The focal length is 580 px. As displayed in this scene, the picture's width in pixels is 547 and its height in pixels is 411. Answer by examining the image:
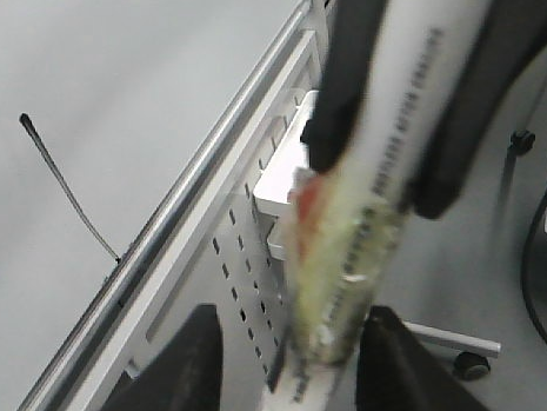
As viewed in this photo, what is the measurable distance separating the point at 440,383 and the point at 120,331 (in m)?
0.415

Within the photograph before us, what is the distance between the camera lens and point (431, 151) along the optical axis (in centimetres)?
10.5

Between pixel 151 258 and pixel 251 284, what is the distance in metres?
0.229

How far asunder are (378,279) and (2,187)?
278 mm

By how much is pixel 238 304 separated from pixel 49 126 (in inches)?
14.39

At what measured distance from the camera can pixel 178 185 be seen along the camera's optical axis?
50.2cm

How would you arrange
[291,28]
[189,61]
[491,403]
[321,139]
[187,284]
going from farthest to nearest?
1. [491,403]
2. [291,28]
3. [187,284]
4. [189,61]
5. [321,139]

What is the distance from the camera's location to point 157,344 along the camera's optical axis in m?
0.516

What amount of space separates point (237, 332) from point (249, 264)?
0.079 metres

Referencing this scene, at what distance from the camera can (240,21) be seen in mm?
554

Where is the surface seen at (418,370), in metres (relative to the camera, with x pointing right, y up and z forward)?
(0.022, -0.025, 0.089)

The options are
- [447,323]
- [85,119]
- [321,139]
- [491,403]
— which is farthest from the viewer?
[447,323]

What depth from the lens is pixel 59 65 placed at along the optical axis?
35.2 cm

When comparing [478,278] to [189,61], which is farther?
[478,278]

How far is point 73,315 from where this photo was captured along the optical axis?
407 mm

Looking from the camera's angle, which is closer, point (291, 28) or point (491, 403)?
point (291, 28)

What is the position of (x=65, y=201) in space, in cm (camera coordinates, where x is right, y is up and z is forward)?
(-13.3, 0.3, 37.8)

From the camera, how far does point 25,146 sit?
13.34 inches

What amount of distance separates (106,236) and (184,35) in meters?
0.172

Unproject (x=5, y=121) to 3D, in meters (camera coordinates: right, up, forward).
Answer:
(-0.146, 0.046, 0.323)

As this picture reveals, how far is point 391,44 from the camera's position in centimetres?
10.2

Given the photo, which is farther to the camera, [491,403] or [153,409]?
[491,403]

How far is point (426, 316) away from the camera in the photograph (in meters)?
1.324
